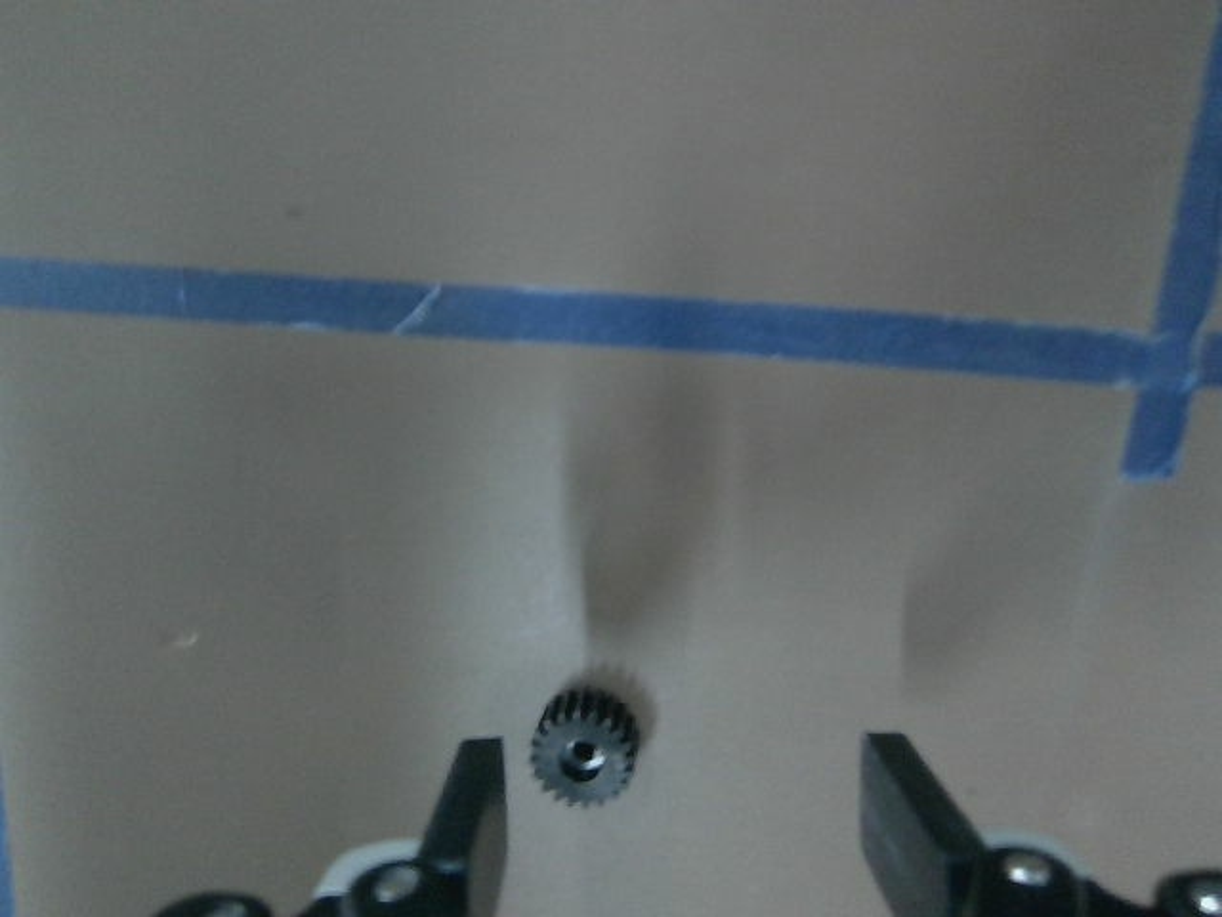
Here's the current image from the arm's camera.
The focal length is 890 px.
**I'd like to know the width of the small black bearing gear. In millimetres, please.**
I'd say 21 millimetres.

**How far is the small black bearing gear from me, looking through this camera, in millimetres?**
Estimated at 179 millimetres.

